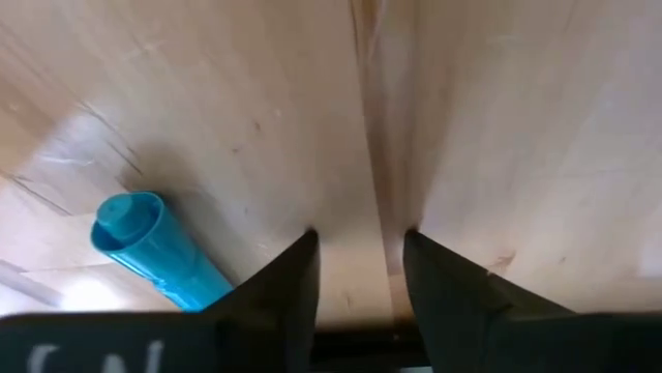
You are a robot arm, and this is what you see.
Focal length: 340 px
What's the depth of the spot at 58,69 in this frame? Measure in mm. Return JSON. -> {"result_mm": 59}
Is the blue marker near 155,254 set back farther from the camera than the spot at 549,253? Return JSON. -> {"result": false}
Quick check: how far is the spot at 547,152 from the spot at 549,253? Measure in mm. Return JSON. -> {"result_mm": 55}
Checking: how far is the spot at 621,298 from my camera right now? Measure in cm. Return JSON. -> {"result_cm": 15.3}
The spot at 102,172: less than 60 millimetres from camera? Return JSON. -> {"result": false}
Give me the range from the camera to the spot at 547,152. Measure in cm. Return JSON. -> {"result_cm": 7.9}
